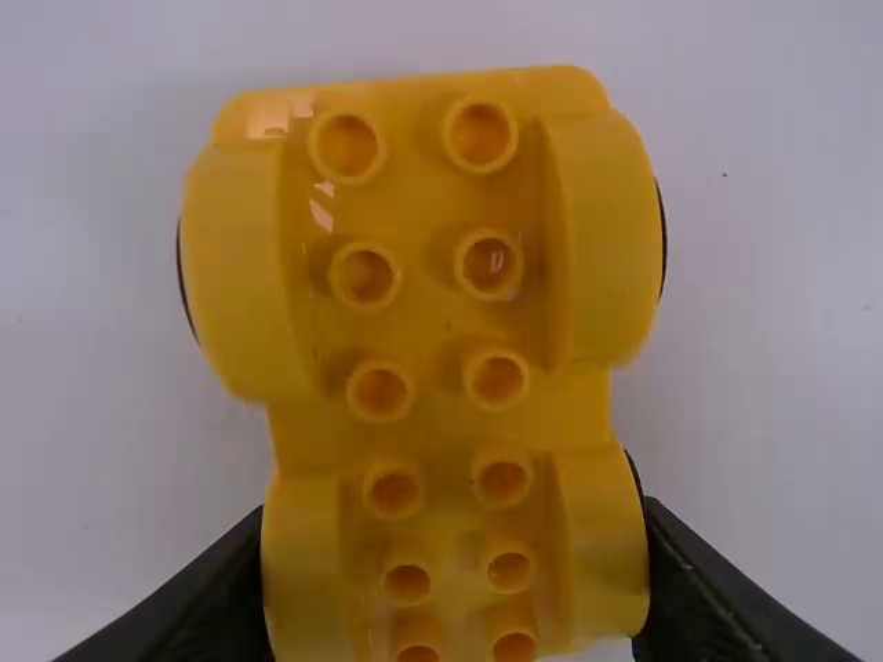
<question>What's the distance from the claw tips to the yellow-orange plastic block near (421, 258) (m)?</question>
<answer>0.051 m</answer>
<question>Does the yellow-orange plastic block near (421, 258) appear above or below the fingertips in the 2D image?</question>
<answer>above</answer>
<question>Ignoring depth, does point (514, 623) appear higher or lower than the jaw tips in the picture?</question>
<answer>lower</answer>
